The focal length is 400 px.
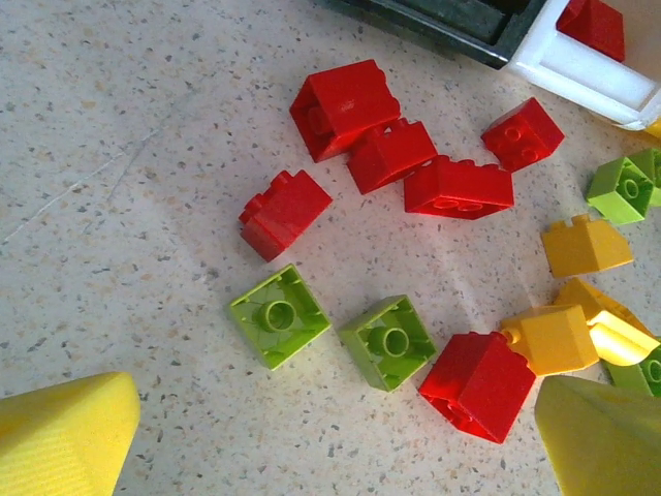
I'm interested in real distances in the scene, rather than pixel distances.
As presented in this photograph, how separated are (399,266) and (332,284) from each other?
4.0 cm

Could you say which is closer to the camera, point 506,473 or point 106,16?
point 106,16

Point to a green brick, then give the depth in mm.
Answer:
(279, 313), 169 mm

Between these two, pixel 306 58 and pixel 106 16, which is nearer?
pixel 106 16

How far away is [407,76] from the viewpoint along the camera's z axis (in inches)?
9.48

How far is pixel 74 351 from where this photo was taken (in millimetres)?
154

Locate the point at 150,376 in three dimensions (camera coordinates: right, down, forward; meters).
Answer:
(-0.073, 0.052, 0.162)

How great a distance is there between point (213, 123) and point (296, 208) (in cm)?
6.6

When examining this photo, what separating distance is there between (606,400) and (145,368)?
0.155 meters

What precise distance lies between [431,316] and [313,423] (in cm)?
8.2

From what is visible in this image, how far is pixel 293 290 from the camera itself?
0.579ft

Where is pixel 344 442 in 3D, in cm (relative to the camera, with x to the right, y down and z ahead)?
(0.6, 9.0, 18.5)

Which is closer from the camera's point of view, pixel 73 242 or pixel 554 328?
pixel 73 242

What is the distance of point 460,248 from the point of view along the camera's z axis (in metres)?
0.231

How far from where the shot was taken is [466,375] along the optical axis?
18.4cm

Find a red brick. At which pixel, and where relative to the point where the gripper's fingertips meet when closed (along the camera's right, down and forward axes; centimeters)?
(477, 384), offset (6.5, 2.8, 8.8)

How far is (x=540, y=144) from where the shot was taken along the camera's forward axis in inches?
8.96

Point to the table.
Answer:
[103,155]

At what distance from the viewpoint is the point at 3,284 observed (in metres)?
0.150

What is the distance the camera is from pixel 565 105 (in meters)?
0.290
